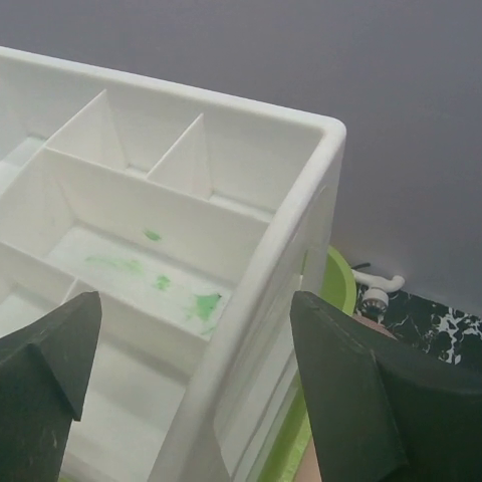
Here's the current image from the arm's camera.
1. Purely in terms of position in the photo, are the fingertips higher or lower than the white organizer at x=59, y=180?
In the photo, the fingertips appear lower than the white organizer at x=59, y=180.
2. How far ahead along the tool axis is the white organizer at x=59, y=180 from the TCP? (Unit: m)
Estimated 0.094 m.
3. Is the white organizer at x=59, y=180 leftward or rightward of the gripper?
Looks like left.
